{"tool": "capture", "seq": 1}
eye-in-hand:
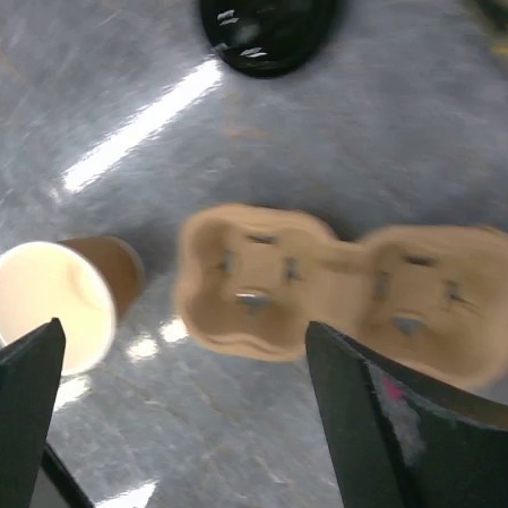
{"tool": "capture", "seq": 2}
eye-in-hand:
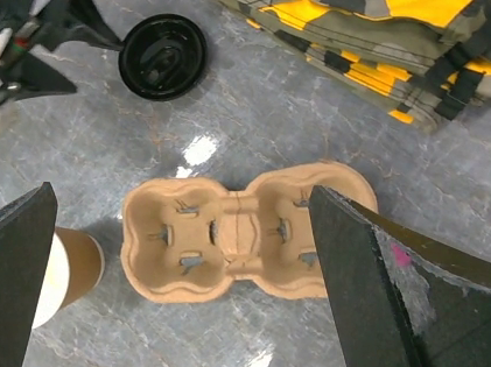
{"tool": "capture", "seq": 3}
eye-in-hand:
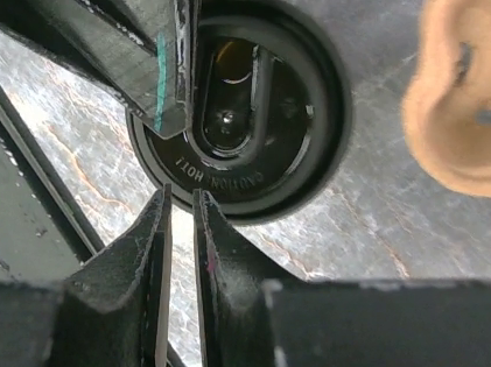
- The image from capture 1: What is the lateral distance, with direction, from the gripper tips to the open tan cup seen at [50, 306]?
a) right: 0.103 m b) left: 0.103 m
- b)
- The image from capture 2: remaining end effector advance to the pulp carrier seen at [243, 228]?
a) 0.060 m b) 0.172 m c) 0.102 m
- c)
